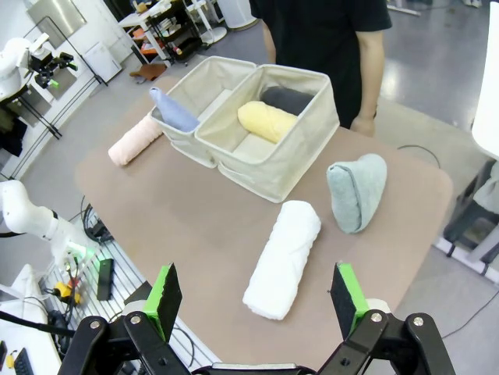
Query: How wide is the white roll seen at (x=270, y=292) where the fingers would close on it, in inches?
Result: 3.1 inches
